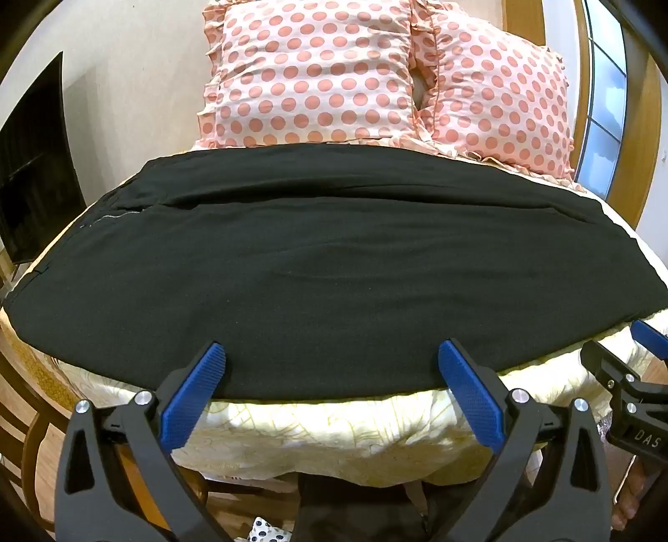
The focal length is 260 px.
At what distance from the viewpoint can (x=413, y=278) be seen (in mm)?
148

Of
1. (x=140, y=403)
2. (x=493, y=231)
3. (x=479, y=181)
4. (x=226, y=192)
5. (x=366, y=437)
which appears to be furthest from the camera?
(x=479, y=181)

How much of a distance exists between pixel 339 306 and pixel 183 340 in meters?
0.085

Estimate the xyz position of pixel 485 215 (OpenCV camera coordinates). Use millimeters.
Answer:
(145, -55, 210)

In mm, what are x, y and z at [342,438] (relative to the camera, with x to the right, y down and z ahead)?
(4, 67, 89)

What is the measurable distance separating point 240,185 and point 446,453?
10.54 inches

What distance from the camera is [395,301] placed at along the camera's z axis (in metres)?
0.135

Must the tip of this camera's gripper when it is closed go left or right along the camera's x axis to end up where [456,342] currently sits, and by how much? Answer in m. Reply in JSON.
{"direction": "right", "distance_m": 0.055}

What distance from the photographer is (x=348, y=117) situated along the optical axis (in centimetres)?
40.7

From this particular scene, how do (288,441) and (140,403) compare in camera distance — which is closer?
(140,403)

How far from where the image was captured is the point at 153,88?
0.430 m

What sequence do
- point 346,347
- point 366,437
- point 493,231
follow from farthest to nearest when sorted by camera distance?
point 493,231, point 346,347, point 366,437

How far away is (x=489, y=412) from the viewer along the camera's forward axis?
0.062 m

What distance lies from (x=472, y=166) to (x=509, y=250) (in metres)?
0.183

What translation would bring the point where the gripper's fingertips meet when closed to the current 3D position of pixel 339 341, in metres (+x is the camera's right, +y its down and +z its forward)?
(0.003, -0.003, -0.014)

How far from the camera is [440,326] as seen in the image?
12.1cm

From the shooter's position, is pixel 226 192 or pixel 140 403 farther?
pixel 226 192

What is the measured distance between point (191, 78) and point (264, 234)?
61.3 centimetres

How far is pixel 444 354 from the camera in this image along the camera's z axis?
0.101 metres

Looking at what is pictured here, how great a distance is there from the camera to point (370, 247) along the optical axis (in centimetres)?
17.1

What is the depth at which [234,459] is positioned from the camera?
0.330 ft

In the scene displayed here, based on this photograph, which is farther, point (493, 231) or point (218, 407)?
point (493, 231)

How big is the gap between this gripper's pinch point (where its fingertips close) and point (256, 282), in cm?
5.6

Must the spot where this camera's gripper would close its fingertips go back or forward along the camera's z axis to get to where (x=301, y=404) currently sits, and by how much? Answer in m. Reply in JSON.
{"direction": "back", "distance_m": 0.034}

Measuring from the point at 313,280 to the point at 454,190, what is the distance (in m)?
0.184

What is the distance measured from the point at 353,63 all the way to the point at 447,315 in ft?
1.565

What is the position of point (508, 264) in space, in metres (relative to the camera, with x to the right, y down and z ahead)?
(0.131, -0.007, 0.159)
